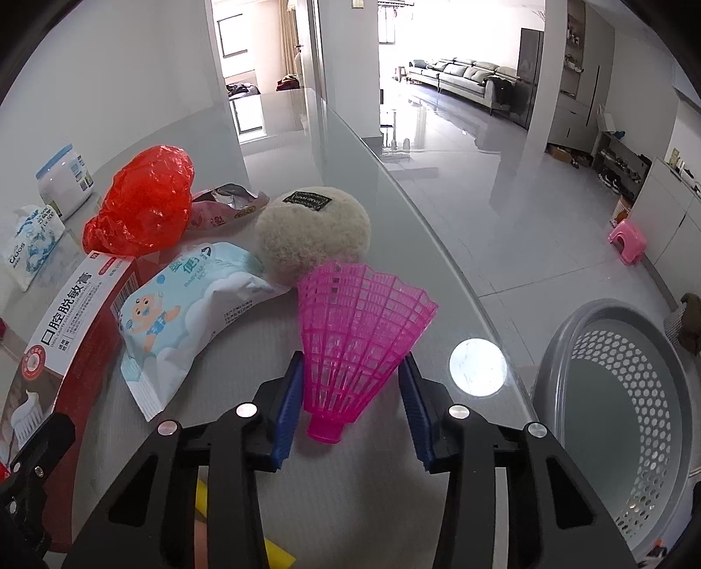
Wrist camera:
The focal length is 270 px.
<question>What is the distance between the camera and the wipes packet near 184,311, in cm?</question>
<answer>11.0 centimeters</answer>
<question>what is distance between point 262,279 and point 281,115
(in cm)</question>
<answer>49.5 centimeters</answer>
<question>What distance separates point 143,367 from the wipes packet near 184,311, in cm?</question>
<answer>3.7 centimeters</answer>
<question>I'm trying to tell which is farther from the camera, point 444,398 or point 262,279.</question>
<answer>point 262,279</answer>
<question>which one is more distant point 281,115 or the basket near 565,346</question>
<answer>point 281,115</answer>
<question>Taking 20 centimeters as the threshold, is point 143,367 beyond it from the camera? Yes or no?</question>
<answer>no</answer>
<question>So is point 187,412 further from the camera than 17 centimeters, would you say? Yes or no?</question>
<answer>no</answer>
